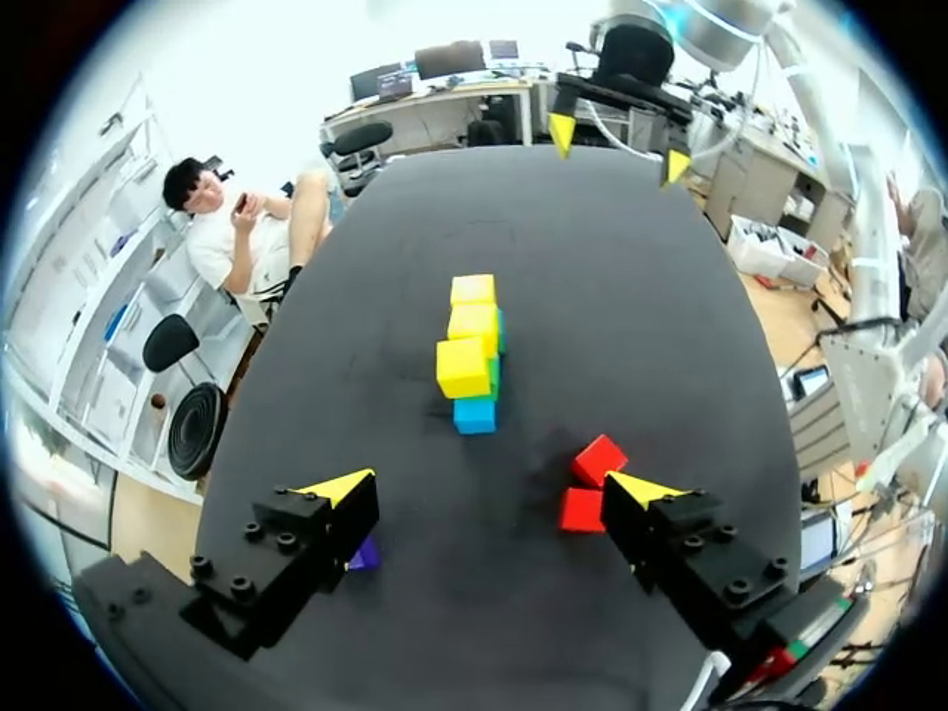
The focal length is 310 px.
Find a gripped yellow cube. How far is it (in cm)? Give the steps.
Pixel: (476, 288)
Edges: (451, 291), (494, 288)
Size in pixels = √((494 − 451)² + (291 − 288)²) = 43 px
True size ≈ 3.3 cm
Distance = focal length × true size / size in pixels = 310 × 3.3 / 43 = 23.8 cm
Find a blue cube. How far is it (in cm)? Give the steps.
Pixel: (476, 414)
Edges: (453, 417), (495, 414)
Size in pixels = √((495 − 453)² + (417 − 414)²) = 42 px
True size ≈ 3.3 cm
Distance = focal length × true size / size in pixels = 310 × 3.3 / 42 = 24.4 cm
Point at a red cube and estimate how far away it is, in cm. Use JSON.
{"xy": [600, 458], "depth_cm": 21.5}
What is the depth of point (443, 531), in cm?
22.5
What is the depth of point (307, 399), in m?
0.31
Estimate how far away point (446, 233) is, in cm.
43.3
